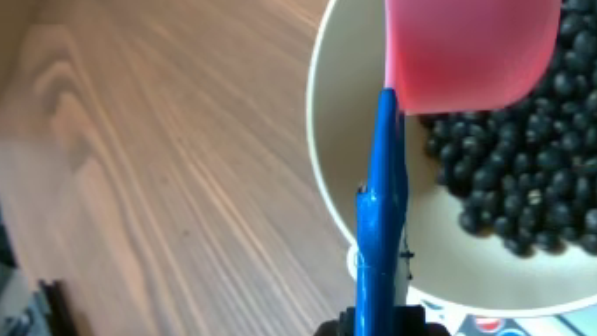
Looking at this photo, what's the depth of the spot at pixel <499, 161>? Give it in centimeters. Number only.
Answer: 21.9
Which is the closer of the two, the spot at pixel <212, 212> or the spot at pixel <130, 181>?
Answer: spot at pixel <212, 212>
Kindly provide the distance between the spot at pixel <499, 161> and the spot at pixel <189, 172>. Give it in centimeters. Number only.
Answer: 30.9
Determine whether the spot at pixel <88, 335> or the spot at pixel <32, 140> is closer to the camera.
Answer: spot at pixel <88, 335>
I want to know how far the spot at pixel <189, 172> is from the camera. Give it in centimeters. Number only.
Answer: 48.0
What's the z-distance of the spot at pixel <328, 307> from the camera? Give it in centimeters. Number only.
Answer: 34.4
